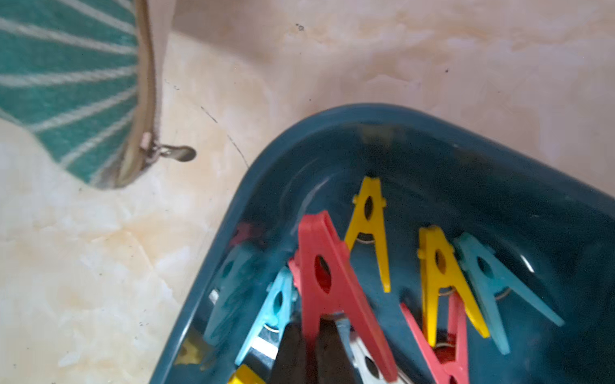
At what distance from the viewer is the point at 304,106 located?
0.531ft

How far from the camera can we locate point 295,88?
16.2 centimetres

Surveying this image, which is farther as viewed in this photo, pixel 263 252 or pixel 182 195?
pixel 182 195

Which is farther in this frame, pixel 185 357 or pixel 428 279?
pixel 428 279

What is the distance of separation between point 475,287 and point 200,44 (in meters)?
0.205

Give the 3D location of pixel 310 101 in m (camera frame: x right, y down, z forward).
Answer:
(0.002, -0.050, 0.162)

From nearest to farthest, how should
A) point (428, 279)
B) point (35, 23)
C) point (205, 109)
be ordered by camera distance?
point (35, 23), point (428, 279), point (205, 109)

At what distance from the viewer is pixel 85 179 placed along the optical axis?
7.4 cm

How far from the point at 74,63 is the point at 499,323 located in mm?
196

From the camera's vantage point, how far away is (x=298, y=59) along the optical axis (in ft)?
0.533

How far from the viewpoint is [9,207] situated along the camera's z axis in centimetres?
18.7

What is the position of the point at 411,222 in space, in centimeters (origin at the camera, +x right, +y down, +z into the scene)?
(5.7, 1.5, 15.1)

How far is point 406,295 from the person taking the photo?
15.1 cm

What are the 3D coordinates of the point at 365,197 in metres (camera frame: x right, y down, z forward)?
(0.031, 0.003, 0.149)

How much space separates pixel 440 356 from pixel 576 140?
0.128 meters

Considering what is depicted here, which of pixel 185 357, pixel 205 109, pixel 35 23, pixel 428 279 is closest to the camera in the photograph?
pixel 35 23

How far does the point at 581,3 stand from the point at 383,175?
13.4cm

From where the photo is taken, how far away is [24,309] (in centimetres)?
18.3

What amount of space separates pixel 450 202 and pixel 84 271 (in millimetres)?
230

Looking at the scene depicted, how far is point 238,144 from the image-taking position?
16.6cm

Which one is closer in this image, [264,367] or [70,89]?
[70,89]

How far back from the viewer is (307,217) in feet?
0.290
